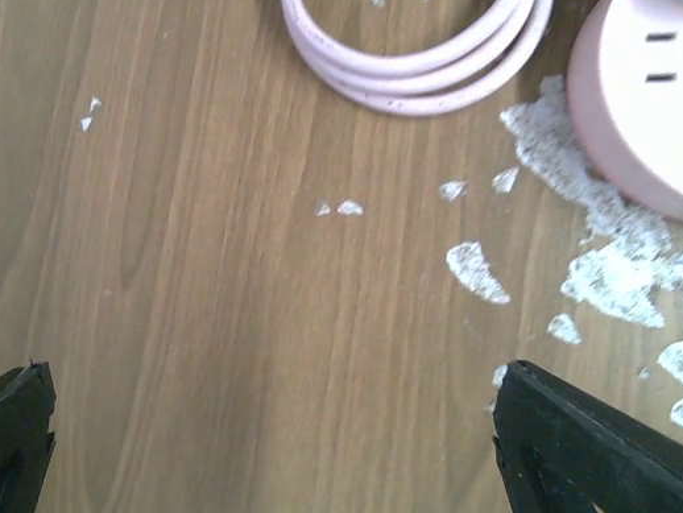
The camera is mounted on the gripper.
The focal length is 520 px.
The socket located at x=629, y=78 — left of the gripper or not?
no
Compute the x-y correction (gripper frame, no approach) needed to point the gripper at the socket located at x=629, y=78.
Move the gripper 111 mm right and 41 mm up.
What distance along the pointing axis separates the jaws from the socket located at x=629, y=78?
89 mm along the approach axis.
